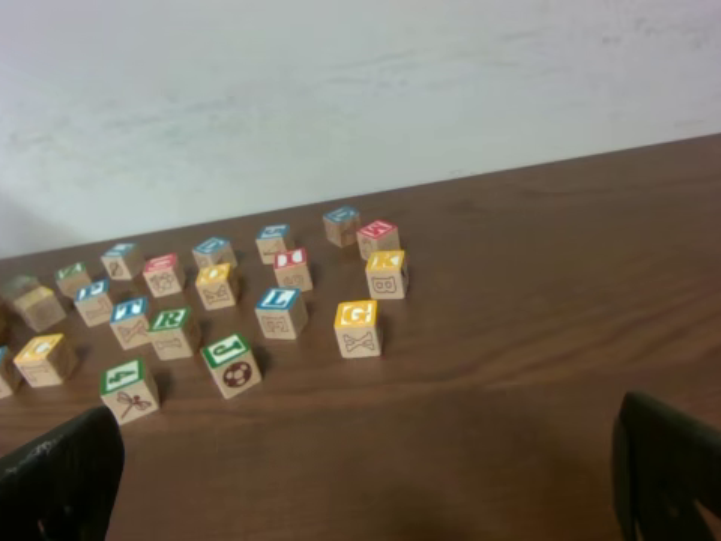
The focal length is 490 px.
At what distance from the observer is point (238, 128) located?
0.58m

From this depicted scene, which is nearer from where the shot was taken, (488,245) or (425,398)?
(425,398)

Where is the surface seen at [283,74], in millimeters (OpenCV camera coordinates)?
(-87, -221, 546)

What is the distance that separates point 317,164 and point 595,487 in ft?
1.52

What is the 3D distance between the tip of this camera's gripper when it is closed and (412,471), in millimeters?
197

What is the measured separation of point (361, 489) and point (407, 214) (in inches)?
13.16

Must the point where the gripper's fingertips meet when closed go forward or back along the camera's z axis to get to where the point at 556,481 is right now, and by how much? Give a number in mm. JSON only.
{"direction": "forward", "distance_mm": 157}

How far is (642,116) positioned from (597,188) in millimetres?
143

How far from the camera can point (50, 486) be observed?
0.07 meters

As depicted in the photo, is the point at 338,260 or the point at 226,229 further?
the point at 226,229

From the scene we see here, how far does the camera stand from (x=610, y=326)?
0.34m

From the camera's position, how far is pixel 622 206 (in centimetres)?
47.3

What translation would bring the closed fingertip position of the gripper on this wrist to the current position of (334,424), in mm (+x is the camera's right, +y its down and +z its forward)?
(-16, 64, 217)

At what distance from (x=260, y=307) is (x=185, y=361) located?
7.7 cm

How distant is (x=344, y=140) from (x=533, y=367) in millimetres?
370

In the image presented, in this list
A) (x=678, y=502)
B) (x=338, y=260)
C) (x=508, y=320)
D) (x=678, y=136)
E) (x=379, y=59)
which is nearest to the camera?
(x=678, y=502)

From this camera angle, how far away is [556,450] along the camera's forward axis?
10.53 inches

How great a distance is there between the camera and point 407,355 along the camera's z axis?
0.35 metres

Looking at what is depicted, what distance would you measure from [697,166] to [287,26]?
0.46m

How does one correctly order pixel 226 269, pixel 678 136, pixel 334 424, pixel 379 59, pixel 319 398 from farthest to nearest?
pixel 678 136
pixel 379 59
pixel 226 269
pixel 319 398
pixel 334 424

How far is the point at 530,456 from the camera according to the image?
0.27 meters

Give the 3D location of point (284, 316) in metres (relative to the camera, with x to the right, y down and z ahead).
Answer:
(-0.059, 0.036, 0.382)

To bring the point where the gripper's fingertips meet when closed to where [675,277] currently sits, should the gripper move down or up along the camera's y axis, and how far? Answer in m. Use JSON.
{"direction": "up", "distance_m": 0.029}

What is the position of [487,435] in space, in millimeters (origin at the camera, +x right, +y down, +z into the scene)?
(74, 96, 284)

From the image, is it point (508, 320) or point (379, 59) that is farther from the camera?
point (379, 59)

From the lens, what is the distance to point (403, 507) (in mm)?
256

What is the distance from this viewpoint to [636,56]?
541mm
